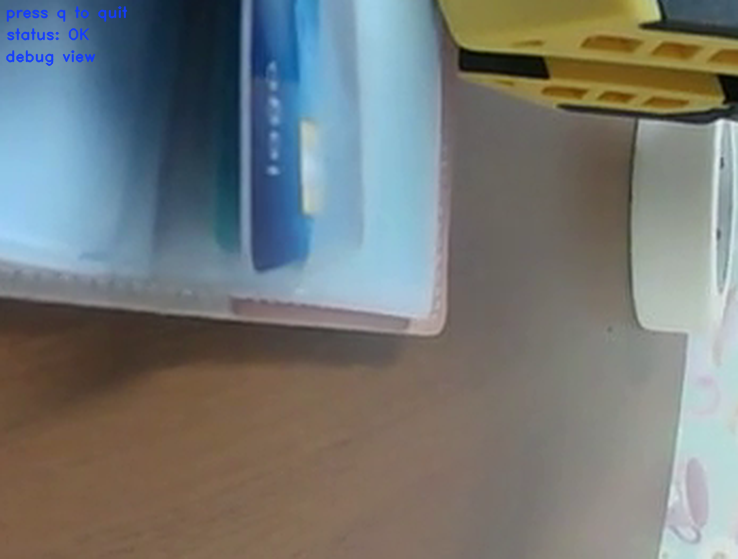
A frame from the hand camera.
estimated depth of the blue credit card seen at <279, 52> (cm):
10
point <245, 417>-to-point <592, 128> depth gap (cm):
17
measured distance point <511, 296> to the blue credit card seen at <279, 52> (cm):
15
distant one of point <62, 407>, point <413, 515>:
point <413, 515>
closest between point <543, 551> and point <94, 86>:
point <94, 86>
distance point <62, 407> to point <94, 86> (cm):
4
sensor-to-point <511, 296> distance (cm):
23
